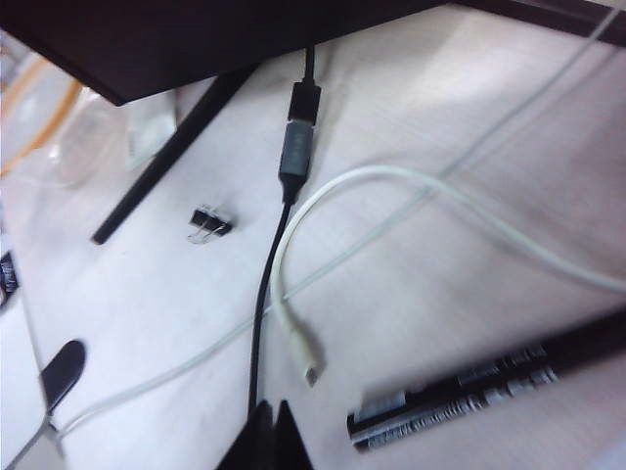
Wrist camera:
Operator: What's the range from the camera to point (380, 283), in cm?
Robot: 24.6 centimetres.
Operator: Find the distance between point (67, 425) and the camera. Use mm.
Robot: 335 millimetres.
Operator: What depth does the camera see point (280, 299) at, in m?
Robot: 0.275 metres.
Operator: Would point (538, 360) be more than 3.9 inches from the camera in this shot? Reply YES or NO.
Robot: YES.
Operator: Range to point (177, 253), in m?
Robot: 0.347 metres.
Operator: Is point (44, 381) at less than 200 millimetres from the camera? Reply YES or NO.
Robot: NO.
